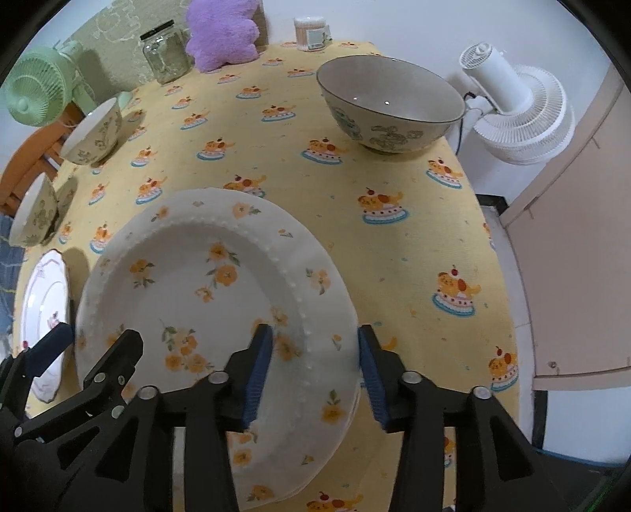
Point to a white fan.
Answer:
(521, 114)

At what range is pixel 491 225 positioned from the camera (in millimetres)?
967

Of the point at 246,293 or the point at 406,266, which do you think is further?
the point at 406,266

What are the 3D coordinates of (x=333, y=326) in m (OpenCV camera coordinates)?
(0.009, 0.027, 0.115)

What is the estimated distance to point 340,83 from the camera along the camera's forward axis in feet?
0.566

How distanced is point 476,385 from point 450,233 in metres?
0.121

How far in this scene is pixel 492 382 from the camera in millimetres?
131

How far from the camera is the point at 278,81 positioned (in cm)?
26.2

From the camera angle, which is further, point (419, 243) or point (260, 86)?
point (260, 86)

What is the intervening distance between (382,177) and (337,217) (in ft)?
0.192

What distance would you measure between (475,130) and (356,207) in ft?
1.574

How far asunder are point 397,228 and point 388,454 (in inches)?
6.44

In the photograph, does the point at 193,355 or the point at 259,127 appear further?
the point at 259,127

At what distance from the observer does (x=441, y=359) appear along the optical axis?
0.465 ft

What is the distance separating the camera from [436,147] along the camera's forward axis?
208 millimetres

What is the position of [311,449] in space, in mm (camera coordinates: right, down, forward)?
(-1, 86, 94)

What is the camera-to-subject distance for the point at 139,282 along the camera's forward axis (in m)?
0.146

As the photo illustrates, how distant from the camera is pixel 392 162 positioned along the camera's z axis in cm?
20.0
